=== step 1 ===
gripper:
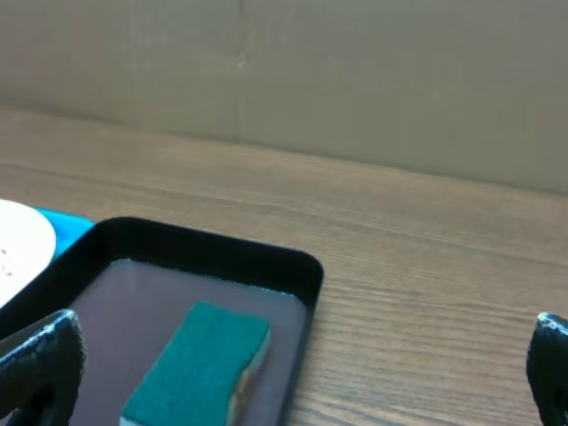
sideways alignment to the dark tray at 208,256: left 3.1 in
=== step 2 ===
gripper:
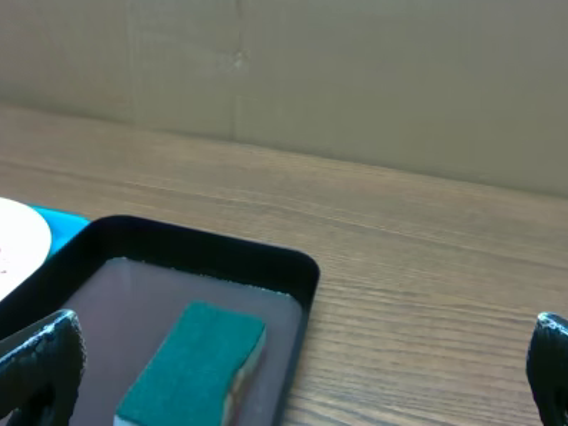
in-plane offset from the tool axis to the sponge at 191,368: left 2.6 in and down 5.8 in
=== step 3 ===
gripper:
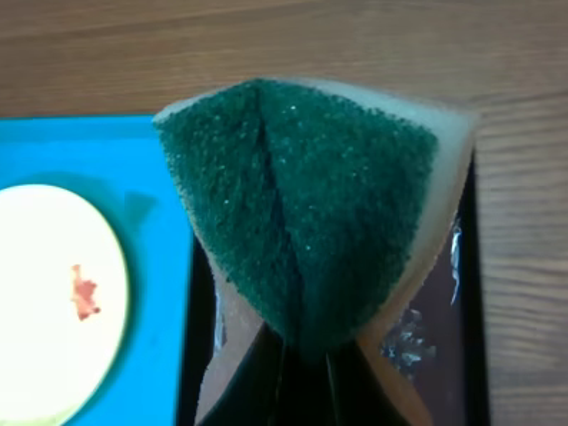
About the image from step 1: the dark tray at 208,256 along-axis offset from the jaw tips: 9.5 in
